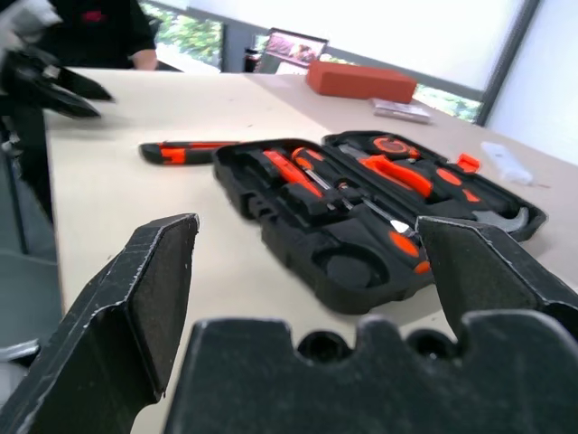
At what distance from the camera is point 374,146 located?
46.4 centimetres

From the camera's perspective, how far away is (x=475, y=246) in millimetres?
75

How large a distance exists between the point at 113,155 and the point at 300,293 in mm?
273

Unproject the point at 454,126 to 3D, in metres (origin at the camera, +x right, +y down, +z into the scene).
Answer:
(0.356, -0.183, 0.738)

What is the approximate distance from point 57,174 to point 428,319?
35.6 cm

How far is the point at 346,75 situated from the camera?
0.743m

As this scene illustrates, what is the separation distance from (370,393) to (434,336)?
0.048 feet

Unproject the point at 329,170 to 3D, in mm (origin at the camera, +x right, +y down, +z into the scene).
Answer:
(49, -48, 387)

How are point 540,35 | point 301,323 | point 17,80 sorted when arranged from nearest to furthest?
1. point 301,323
2. point 17,80
3. point 540,35

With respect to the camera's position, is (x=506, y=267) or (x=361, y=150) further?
(x=361, y=150)

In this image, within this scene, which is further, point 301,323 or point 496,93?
point 496,93

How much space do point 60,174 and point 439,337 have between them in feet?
1.262

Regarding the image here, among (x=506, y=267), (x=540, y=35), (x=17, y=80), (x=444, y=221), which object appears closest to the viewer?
(x=506, y=267)

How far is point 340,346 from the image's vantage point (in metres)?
0.049

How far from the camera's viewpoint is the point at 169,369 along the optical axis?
7.2 cm

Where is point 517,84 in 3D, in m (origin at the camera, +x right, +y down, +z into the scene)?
(0.536, -0.297, 0.808)

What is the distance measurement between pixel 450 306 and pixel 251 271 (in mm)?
198

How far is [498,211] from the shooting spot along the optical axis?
0.367 metres

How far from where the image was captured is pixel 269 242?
288 mm

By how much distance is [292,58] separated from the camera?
1.107 metres

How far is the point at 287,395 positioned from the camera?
0.041 m

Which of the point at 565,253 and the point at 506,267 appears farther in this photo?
the point at 565,253
